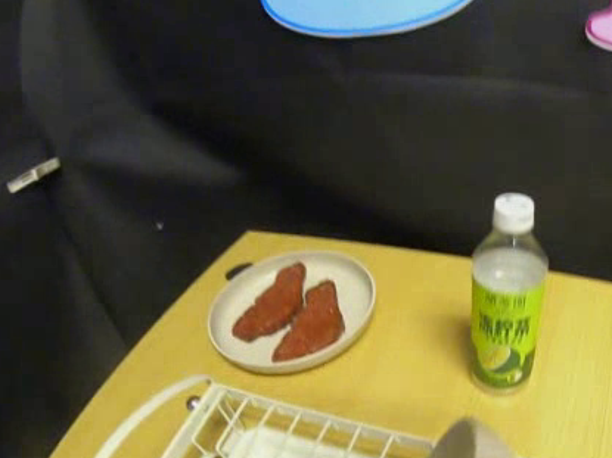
point <90, 277> depth value: 91 centimeters
point <510, 220> camera range: 32 centimeters
straight-line distance point <90, 277> to point <510, 220>: 83 centimeters
viewer distance to point <205, 277>: 71 centimeters
larger camera distance point <217, 181> or point <335, 121>: Point <217, 181>
distance from point <205, 277> to point <447, 240>: 36 centimeters
